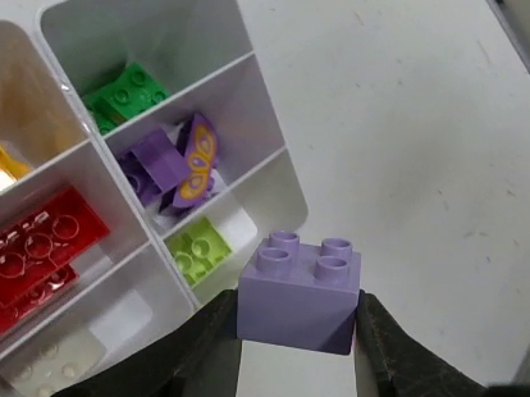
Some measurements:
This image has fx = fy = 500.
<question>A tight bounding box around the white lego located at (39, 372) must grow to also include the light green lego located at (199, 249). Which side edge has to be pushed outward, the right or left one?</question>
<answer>Right.</answer>
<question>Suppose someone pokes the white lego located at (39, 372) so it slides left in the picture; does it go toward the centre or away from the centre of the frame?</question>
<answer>Away from the centre.</answer>
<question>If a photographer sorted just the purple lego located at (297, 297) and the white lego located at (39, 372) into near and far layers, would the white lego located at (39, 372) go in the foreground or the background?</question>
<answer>The background.</answer>
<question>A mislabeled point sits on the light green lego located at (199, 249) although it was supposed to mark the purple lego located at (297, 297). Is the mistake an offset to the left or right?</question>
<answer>Left.</answer>
